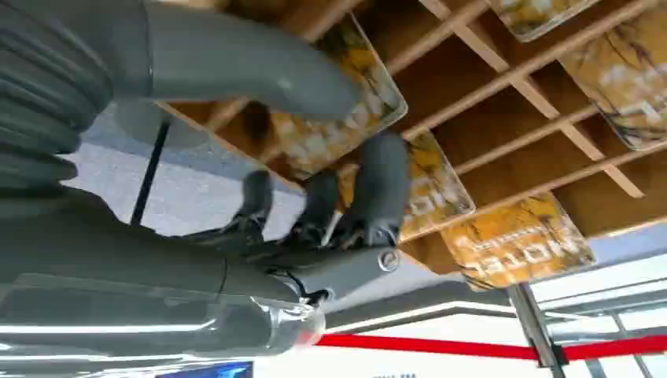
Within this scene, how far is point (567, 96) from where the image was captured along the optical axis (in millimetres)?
136

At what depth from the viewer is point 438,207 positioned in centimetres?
15.0

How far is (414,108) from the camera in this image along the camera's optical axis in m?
0.143

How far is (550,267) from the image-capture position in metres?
0.166

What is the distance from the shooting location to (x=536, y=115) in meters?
0.142

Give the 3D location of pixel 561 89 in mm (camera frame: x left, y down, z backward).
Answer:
(-93, -42, -138)

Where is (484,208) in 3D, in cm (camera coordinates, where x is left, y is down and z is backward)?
(-7.2, 0.8, -16.3)

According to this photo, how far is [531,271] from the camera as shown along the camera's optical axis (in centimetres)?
17.0

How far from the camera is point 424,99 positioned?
143 millimetres

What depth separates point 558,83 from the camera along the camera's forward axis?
140 millimetres

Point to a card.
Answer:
(368, 121)
